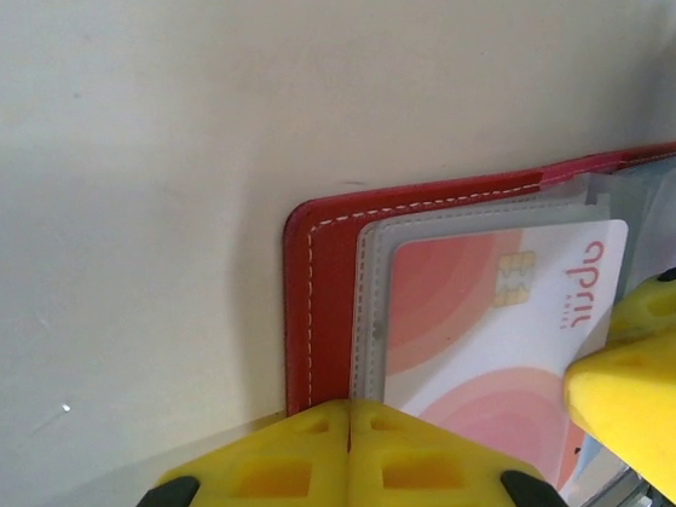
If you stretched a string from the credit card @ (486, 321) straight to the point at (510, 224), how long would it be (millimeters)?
20
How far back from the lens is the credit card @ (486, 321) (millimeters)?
95
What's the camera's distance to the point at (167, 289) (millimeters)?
65
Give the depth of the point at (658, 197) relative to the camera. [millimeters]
125
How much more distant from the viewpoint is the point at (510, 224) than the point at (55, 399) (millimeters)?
29
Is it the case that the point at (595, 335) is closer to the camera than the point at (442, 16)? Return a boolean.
False
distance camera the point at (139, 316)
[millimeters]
64
